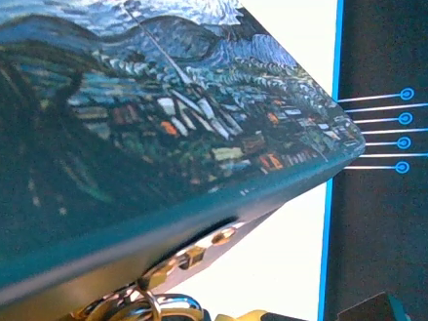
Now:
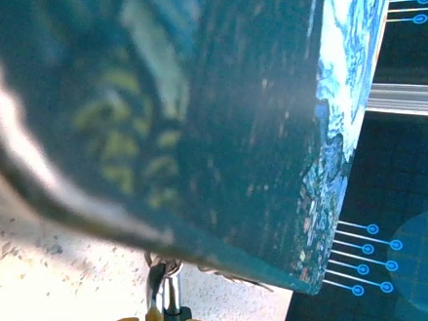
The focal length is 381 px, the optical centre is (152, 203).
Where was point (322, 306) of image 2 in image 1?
[366, 195]
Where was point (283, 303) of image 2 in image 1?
[311, 208]
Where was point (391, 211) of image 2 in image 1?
[425, 65]
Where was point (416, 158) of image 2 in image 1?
out of view
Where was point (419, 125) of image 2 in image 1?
out of view
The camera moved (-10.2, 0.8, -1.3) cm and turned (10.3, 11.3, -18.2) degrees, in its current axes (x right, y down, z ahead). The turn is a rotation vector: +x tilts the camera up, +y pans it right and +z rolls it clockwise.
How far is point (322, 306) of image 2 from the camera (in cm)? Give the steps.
In image 1: (366, 195)
Lens distortion: small
With the camera's turn undone = (366, 195) rotated by (-10.3, -11.3, 18.2) degrees = (263, 313)
Disparity in x = 263 - 322 = -59 px
Pixels from centre = 263 - 152 = 111 px
Depth = (focal length · move right - pixels from centre · move ahead) / disparity = (381 · (-10.2) - 111 · (-1.3)) / (-59) = (-3886.2 - (-144.3)) / (-59) = -3741.9 / (-59) = 63.4 cm
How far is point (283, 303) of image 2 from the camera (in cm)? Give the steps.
In image 1: (311, 208)
Lens distortion: small
With the camera's turn undone = (311, 208) rotated by (-10.3, -11.3, 18.2) degrees = (213, 311)
Disparity in x = 213 - 283 = -70 px
Pixels from centre = 213 - 152 = 61 px
Depth = (focal length · move right - pixels from centre · move ahead) / disparity = (381 · (-10.2) - 61 · (-1.3)) / (-70) = (-3886.2 - (-79.3)) / (-70) = -3806.9 / (-70) = 54.4 cm
